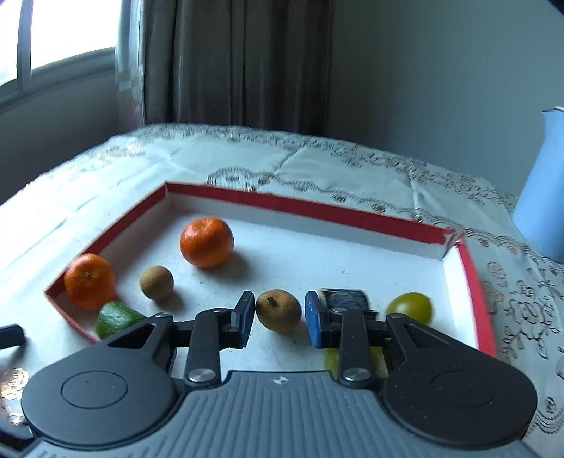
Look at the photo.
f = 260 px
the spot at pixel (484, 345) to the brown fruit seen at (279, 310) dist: 5.7 inches
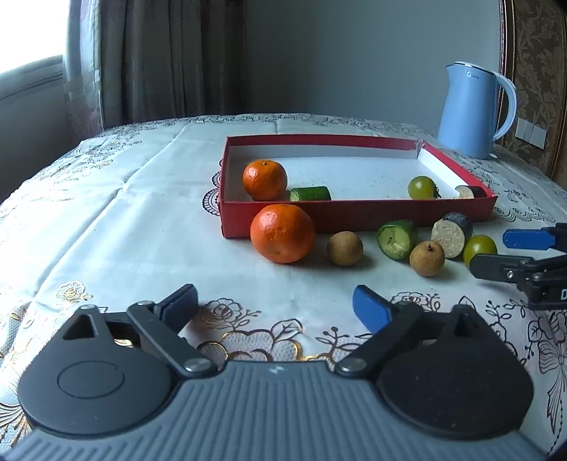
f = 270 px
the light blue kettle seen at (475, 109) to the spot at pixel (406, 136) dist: 7.9 inches
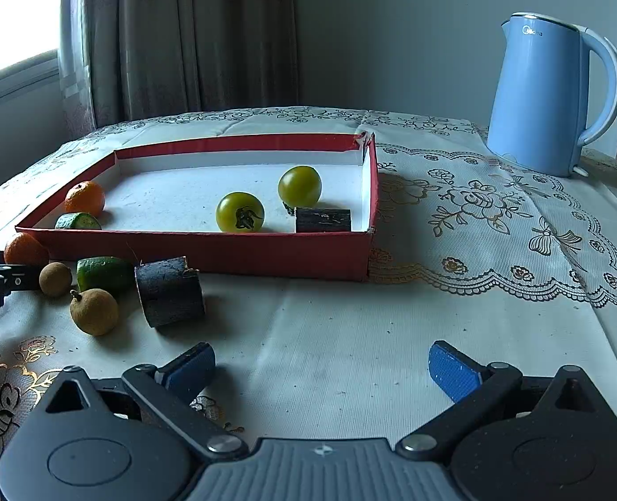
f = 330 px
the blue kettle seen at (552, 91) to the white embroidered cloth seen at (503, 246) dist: 11.3 inches
